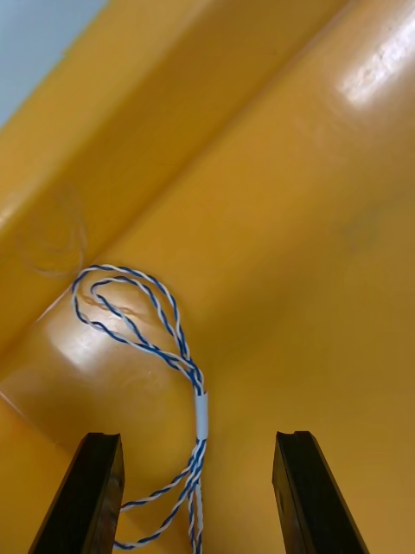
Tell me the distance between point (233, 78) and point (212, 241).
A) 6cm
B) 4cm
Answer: A)
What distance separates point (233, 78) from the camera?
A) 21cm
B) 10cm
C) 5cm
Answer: B)
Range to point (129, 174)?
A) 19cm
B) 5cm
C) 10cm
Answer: C)
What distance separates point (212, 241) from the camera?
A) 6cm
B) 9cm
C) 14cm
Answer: C)
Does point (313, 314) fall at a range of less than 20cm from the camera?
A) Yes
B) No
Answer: A)
